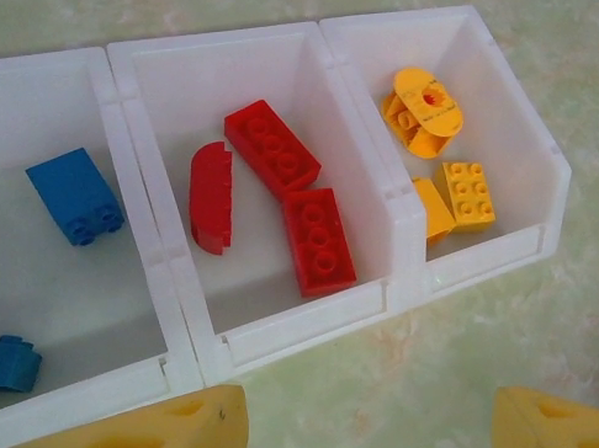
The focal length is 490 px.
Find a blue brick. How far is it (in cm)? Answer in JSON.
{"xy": [80, 201], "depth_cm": 26.2}
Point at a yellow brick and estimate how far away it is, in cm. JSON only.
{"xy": [460, 182], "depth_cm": 34.8}
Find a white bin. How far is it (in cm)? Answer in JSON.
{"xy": [112, 345], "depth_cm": 26.7}
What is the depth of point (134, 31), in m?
0.36
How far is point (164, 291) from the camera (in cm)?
21.3
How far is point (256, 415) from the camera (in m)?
0.27
